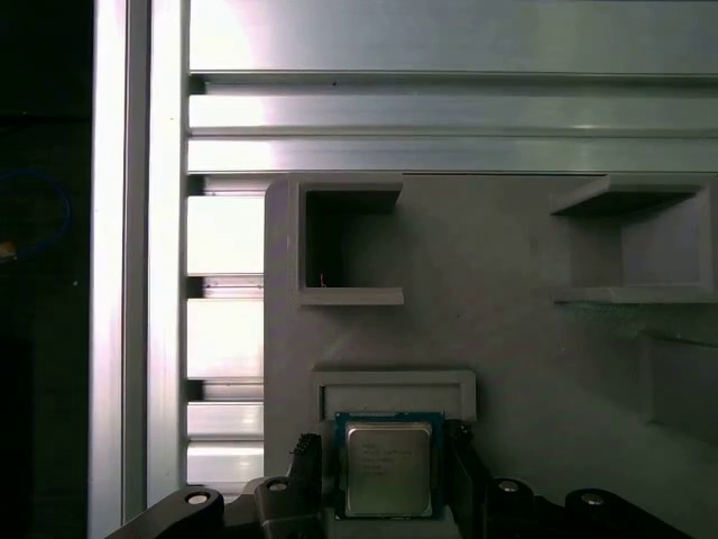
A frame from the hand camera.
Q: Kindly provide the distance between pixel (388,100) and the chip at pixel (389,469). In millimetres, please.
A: Roughly 138 mm.
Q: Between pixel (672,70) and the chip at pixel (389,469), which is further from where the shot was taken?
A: Pixel (672,70), by depth.
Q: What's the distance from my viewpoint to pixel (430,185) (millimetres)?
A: Pixel (430,185) sits about 169 mm away.
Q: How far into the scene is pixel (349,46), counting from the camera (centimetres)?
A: It's 17.6 cm away.
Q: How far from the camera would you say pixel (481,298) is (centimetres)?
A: I'd say 16.7 cm.
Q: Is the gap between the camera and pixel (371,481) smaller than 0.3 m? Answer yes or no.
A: yes
